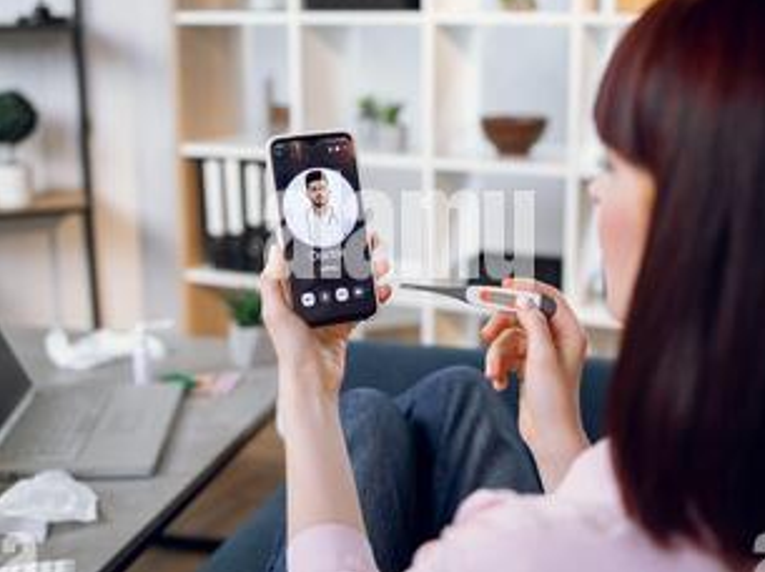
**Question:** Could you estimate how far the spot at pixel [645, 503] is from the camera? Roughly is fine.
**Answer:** ~139 centimetres

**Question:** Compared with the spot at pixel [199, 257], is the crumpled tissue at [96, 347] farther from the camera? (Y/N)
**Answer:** N

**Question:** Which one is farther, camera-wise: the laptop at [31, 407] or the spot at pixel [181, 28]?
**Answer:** the spot at pixel [181, 28]

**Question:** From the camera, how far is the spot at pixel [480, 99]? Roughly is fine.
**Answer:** ~366 centimetres

